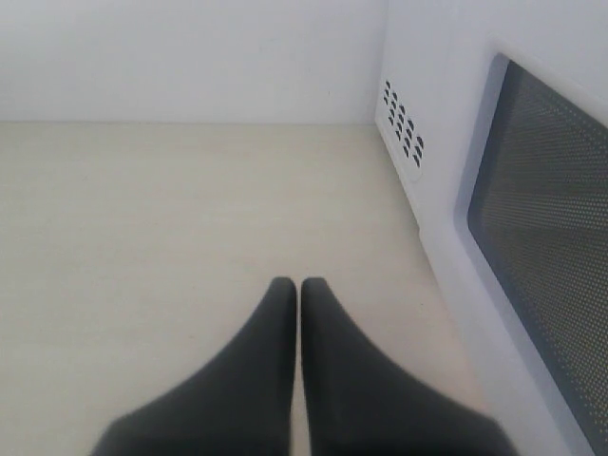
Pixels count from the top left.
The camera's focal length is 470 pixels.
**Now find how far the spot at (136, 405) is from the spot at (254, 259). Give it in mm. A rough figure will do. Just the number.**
159

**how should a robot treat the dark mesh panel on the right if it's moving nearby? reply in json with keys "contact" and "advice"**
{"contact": "avoid", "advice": "move slowly, keep clear of it and don't poke or press the mesh"}

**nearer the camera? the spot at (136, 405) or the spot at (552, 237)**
spot at (552, 237)

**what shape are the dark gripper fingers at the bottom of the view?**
they're wide at the base and taper to narrow tips that sit side by side.

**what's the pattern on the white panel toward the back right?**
rows of small dark slots

